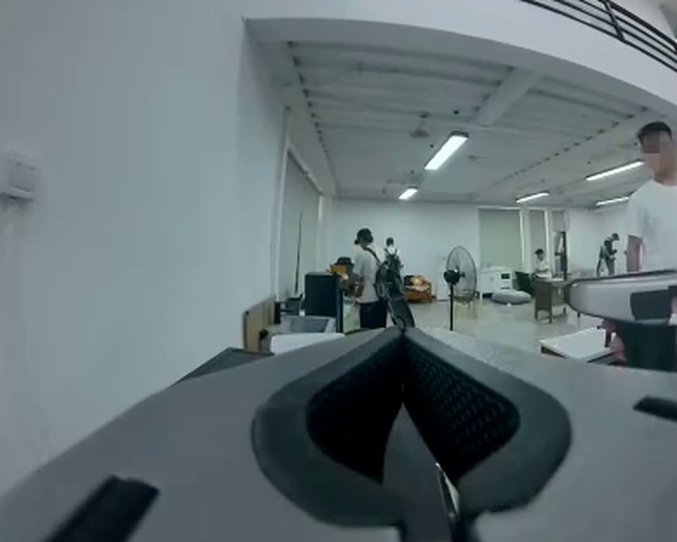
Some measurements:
**Question:** Could you estimate how far the spot at pixel [331, 241] is from the camera?
**Answer:** 4.89 meters

**Question:** From this vantage point, how far off is the spot at pixel [317, 260]?
**Answer:** 4.93 meters

**Question:** which is nearer, the spot at pixel [606, 96] or the spot at pixel [361, 143]
**Answer:** The spot at pixel [606, 96]

**Question:** Which one is deeper in the image, the spot at pixel [387, 101] or the spot at pixel [331, 119]?
**Answer:** The spot at pixel [331, 119]

**Question:** the spot at pixel [268, 234] further than 1.3 meters from cam
(Y/N)
**Answer:** Y

